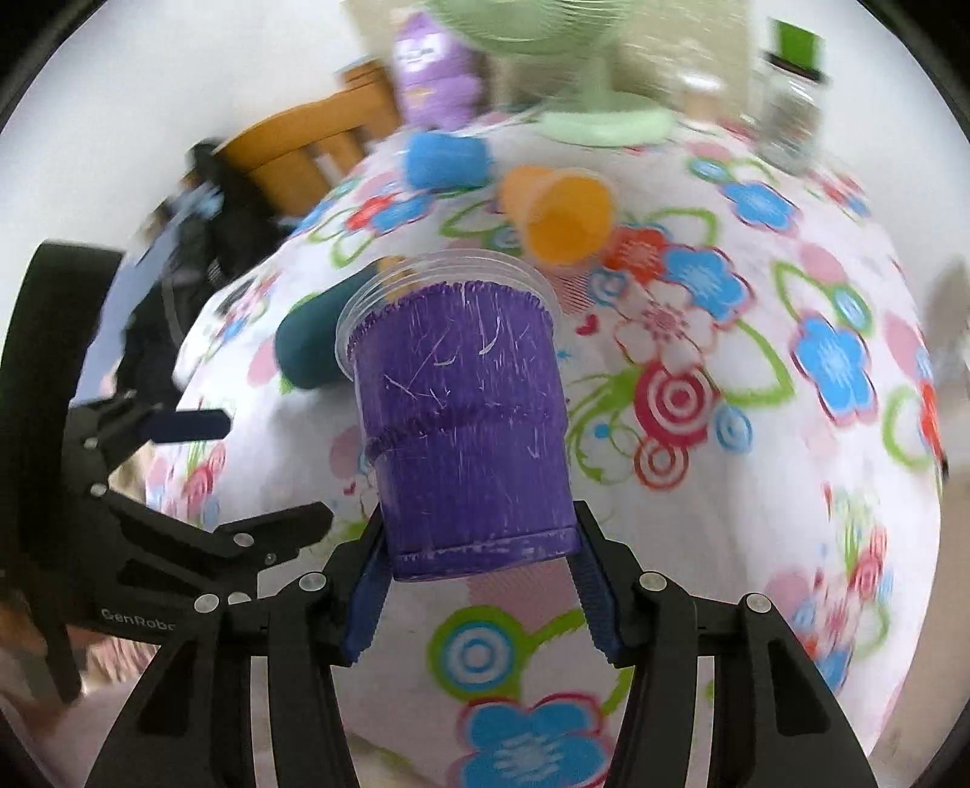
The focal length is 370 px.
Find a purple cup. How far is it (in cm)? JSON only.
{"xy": [446, 348], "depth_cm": 8.7}
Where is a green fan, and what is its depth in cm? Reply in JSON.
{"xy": [601, 116], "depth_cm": 31.1}
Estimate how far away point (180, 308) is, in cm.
73.3
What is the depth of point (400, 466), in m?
0.088
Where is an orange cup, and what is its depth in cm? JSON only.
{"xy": [561, 211], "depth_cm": 22.4}
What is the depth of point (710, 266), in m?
0.215
